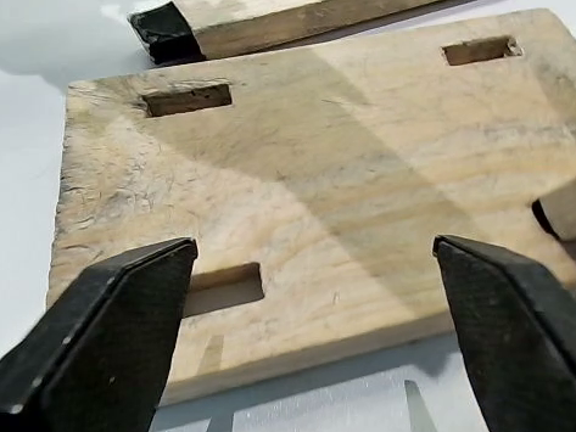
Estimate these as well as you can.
- viewer distance to the spot at pixel (x=228, y=101): 17 centimeters
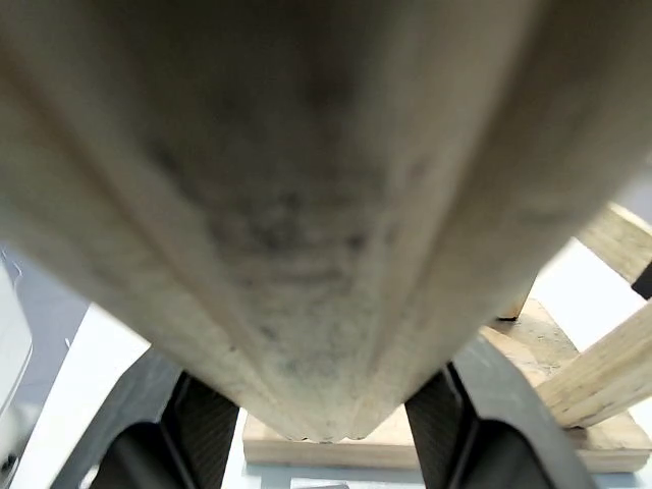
- viewer distance to the spot at pixel (x=443, y=322): 6 centimeters
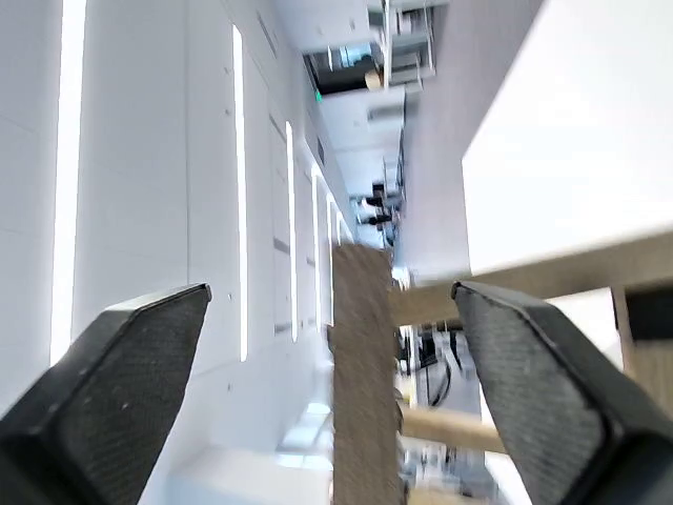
- viewer distance to the spot at pixel (x=151, y=336): 7 centimeters
